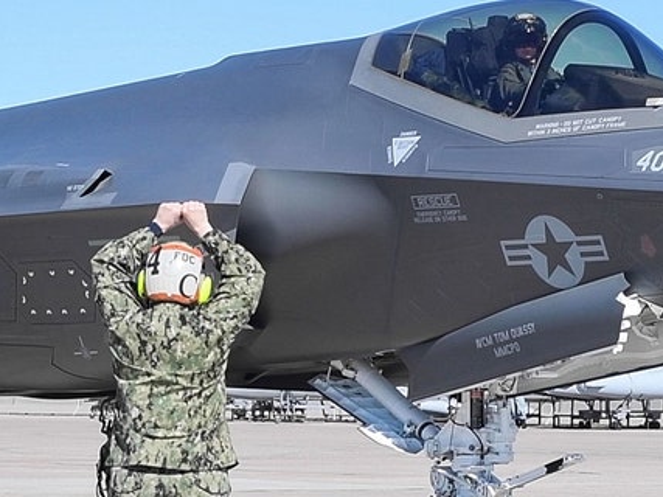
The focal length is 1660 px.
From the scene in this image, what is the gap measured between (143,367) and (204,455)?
414 millimetres

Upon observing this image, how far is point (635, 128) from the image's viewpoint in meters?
8.24

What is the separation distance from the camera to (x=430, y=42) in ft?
30.0

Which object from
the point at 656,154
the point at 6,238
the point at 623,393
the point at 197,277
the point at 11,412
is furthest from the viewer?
the point at 11,412

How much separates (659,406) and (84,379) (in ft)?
153

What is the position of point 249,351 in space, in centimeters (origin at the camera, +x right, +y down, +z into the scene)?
(-47, 59, 958)

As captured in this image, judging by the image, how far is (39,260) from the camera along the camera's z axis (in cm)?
964

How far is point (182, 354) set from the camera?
6322 millimetres

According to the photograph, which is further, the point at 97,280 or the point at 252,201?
the point at 252,201

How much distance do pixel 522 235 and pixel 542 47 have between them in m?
1.03

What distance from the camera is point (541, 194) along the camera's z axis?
8296 mm

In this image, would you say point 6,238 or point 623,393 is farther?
point 623,393

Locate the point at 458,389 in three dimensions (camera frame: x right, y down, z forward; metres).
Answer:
(0.66, 0.73, 8.59)

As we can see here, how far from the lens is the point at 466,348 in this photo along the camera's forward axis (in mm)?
8658

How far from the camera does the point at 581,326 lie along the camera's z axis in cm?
813

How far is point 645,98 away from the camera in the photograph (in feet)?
27.6

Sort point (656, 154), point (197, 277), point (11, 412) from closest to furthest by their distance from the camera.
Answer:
point (197, 277) < point (656, 154) < point (11, 412)

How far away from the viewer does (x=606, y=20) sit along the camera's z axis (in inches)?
350

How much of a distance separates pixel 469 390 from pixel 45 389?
2.96 meters

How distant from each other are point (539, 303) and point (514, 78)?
1209mm

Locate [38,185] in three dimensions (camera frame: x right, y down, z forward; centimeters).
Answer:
(-171, -37, 973)

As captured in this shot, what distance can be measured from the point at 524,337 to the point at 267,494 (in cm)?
854

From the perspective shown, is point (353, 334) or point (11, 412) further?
point (11, 412)
